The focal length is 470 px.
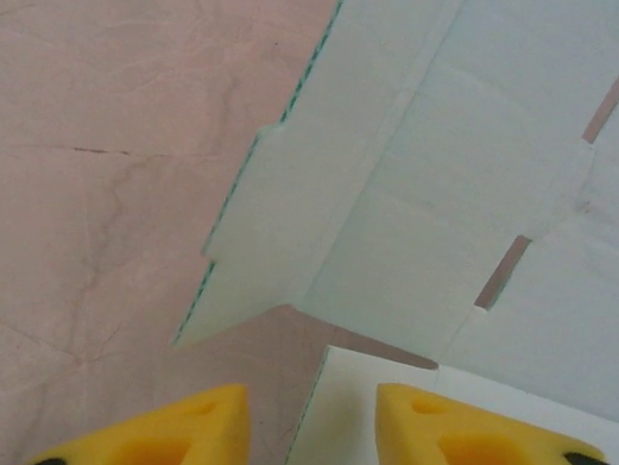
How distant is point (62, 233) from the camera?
0.461ft

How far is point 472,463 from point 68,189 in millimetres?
135

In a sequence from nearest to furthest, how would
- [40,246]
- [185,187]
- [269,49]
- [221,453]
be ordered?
[221,453], [40,246], [185,187], [269,49]

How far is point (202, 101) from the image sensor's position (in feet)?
0.602

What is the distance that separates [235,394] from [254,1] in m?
0.195

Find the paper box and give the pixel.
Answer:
[469, 183]

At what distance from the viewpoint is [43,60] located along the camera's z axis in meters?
0.160

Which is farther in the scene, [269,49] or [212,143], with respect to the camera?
[269,49]

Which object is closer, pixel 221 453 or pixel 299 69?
pixel 221 453

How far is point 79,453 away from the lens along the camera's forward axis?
0.211ft

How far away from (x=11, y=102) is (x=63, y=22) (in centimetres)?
4.1

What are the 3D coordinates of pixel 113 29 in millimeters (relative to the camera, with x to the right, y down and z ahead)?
(-76, -78, 178)

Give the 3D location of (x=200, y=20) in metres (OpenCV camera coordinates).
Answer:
(-0.047, -0.091, 0.200)

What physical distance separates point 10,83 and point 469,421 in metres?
0.166

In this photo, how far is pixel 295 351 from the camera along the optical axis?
15.9 cm

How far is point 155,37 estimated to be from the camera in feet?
0.608

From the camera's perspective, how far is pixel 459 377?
11.6cm

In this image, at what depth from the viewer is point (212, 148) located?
0.177 metres
